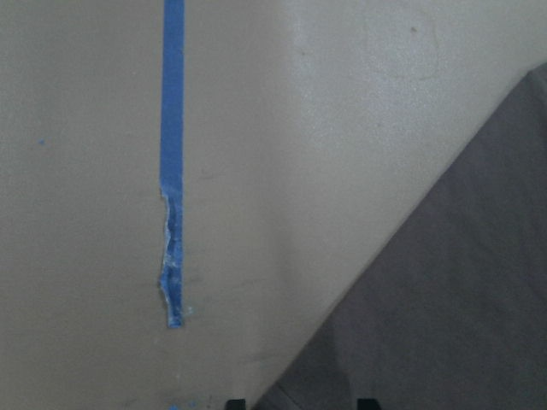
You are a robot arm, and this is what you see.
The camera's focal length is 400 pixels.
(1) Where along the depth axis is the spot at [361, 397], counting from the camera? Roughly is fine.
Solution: 6 inches
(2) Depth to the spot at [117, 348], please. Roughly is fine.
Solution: 6 inches
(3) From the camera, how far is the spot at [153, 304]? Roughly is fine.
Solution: 6 inches
